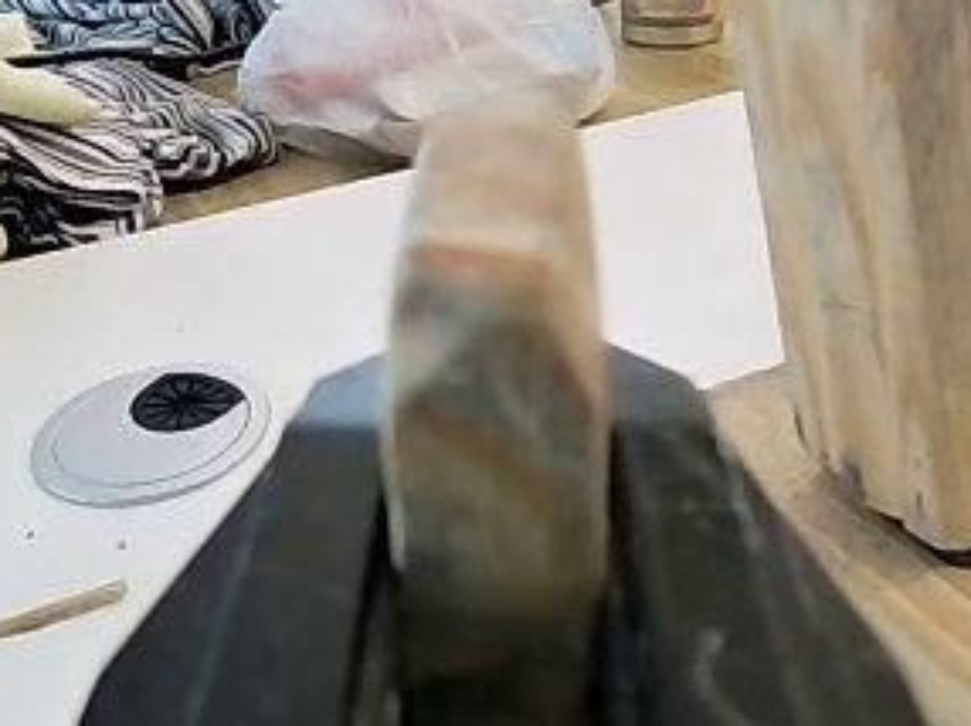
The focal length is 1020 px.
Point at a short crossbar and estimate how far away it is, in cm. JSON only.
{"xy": [500, 371], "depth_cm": 5.9}
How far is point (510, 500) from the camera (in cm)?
6.2
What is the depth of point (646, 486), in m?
0.067
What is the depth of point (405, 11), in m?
0.400
